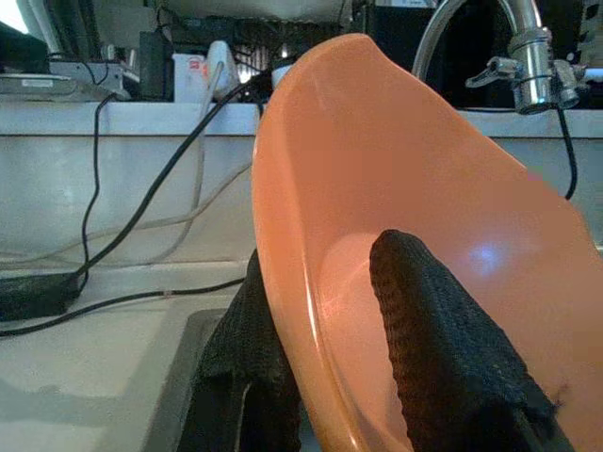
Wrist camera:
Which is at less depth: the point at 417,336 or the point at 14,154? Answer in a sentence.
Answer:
When the point at 417,336 and the point at 14,154 are compared by distance to the camera, the closer is the point at 417,336.
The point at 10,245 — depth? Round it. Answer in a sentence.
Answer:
The point at 10,245 has a depth from the camera of 46 centimeters.
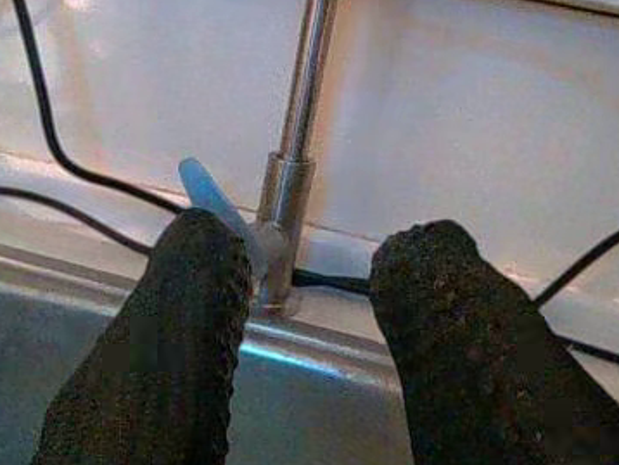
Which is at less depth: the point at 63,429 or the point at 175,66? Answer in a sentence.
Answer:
When the point at 63,429 and the point at 175,66 are compared by distance to the camera, the closer is the point at 63,429.
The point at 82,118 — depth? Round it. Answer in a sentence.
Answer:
The point at 82,118 has a depth from the camera of 44 centimeters.
